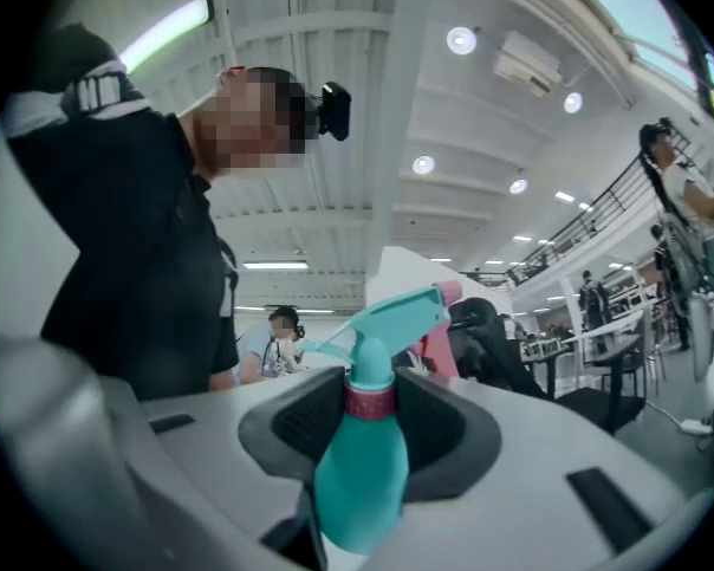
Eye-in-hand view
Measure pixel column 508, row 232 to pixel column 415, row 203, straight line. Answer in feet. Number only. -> 11
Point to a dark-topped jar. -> not visible
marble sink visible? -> no
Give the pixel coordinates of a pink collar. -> column 369, row 401
